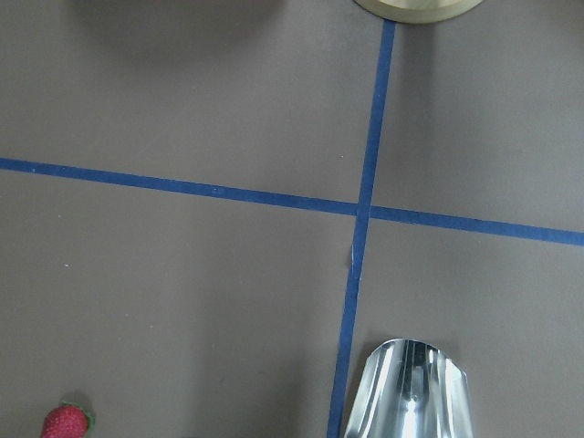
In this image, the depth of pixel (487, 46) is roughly 13 inches.
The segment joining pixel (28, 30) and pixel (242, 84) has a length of 8 inches.
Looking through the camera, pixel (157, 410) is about 13 inches away.
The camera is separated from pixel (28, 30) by 15 inches.
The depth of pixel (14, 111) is 15 inches.
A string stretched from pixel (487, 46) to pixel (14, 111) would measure 16 inches.
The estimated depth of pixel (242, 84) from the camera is 14 inches.
